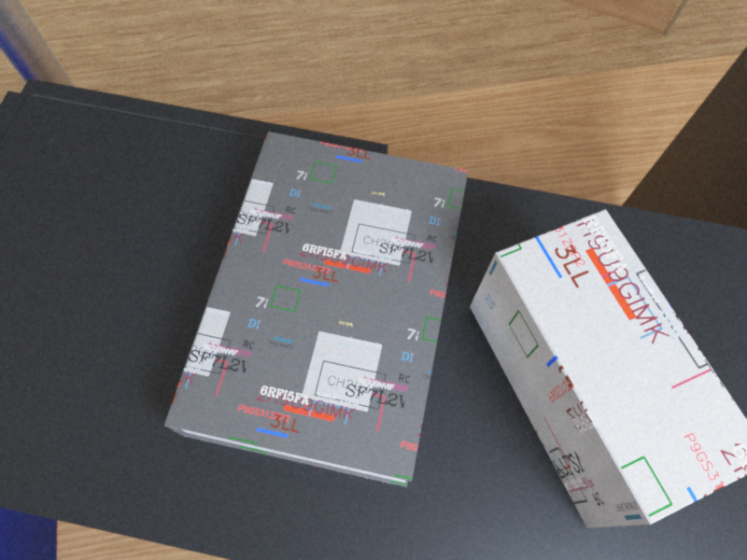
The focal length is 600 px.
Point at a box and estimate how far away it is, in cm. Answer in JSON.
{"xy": [609, 375], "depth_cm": 26.7}
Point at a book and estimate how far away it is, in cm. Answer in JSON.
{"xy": [326, 311], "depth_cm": 32.1}
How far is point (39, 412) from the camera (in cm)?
32.7
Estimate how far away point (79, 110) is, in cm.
40.9
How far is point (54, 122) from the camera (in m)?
0.404
